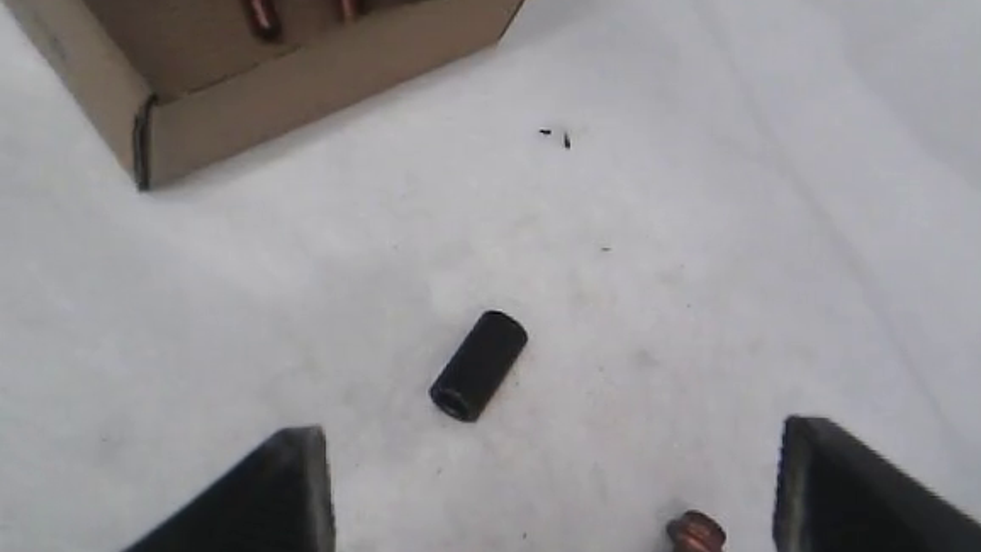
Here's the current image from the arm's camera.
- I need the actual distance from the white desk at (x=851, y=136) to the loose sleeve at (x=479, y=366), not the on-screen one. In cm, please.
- About 22.0 centimetres
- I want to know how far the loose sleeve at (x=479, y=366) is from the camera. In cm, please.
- About 25.6 centimetres
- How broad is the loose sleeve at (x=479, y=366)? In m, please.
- About 0.017 metres
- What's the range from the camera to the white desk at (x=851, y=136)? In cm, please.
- About 38.1 centimetres
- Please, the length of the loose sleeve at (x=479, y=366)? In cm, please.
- About 3.6 centimetres
